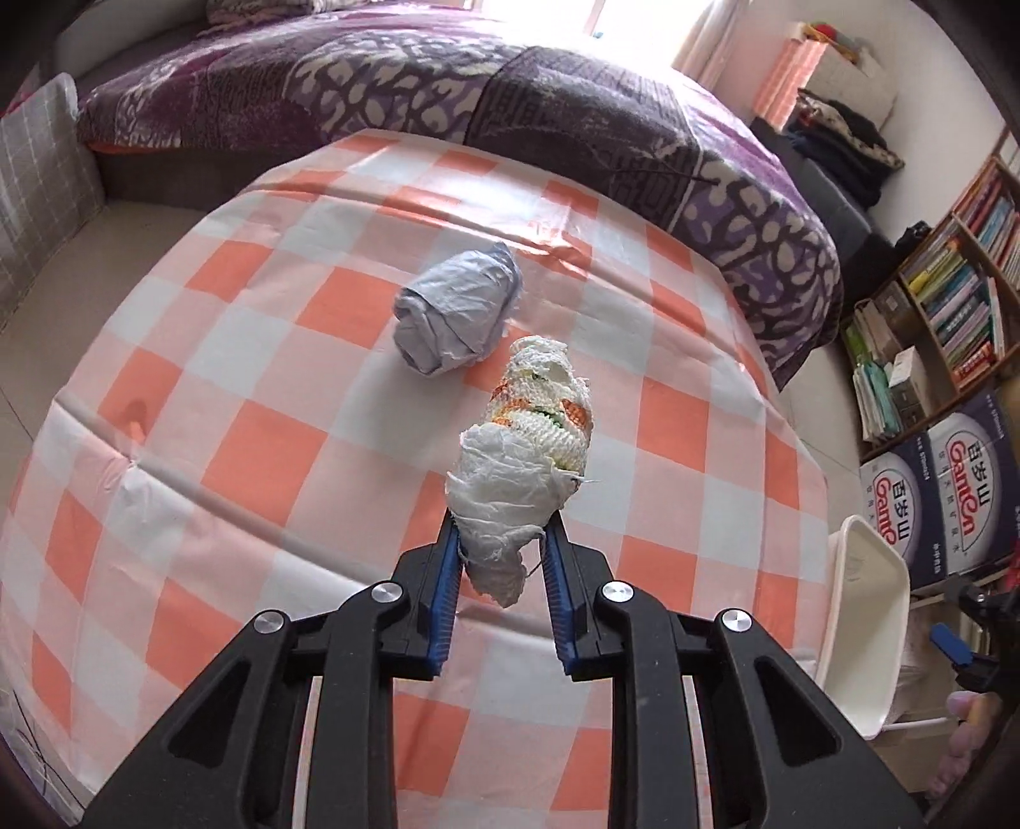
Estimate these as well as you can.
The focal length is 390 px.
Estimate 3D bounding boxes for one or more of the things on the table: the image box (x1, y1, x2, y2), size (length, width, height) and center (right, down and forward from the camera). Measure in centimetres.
- crumpled gray cloth: [393, 242, 521, 376]; [8.6, 5.1, 4.2]; [-2.5, -5.6, 21.7] cm

